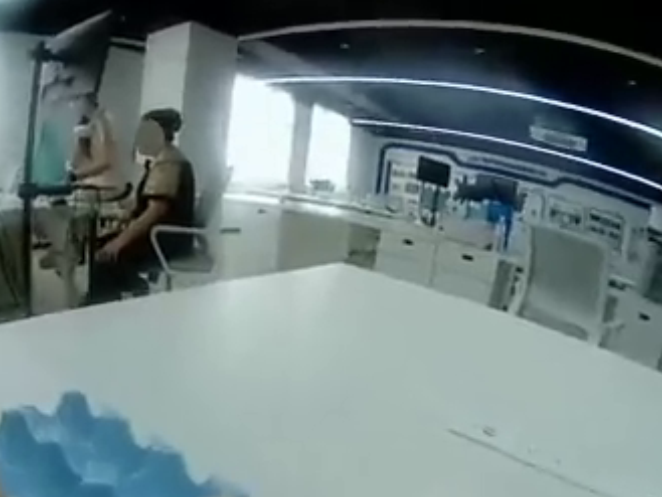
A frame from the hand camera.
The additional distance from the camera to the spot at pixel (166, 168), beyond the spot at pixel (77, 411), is 5 ft.
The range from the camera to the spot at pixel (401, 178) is 22 ft.
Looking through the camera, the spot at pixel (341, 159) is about 21 ft away.
